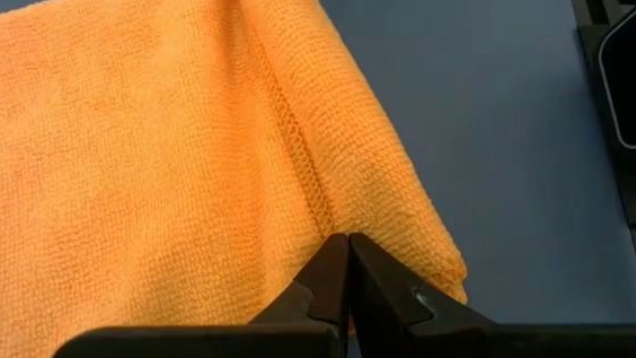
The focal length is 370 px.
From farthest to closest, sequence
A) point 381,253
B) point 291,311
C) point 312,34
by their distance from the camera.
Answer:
point 312,34 → point 381,253 → point 291,311

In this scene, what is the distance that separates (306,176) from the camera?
12.3 cm

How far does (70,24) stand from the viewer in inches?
5.56

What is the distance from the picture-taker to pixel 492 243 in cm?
13.6

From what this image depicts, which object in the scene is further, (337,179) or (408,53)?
(408,53)

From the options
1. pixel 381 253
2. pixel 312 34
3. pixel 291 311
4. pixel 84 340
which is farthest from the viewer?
pixel 312 34

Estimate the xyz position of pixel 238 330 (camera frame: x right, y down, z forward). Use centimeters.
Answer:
(-0.8, 1.5, 3.6)

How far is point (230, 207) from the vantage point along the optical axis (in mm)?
126

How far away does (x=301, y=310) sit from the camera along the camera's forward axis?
62 millimetres

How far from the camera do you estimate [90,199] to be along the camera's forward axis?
0.126 meters

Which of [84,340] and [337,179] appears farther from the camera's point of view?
[337,179]

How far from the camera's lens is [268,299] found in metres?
0.115

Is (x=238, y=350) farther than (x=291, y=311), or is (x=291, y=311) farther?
(x=291, y=311)

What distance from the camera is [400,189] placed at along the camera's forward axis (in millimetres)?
107

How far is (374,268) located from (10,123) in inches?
5.64

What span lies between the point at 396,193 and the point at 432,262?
2.2cm

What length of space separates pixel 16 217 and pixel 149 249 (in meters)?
0.049

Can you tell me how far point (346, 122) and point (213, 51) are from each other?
65mm

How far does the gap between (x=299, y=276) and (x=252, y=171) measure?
0.207ft

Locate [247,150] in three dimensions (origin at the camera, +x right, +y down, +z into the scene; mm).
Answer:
(-26, -10, 135)

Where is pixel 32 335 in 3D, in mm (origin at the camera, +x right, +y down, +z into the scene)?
(-89, 49, 110)

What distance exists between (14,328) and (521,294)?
0.555ft

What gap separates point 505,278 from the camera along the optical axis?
131mm
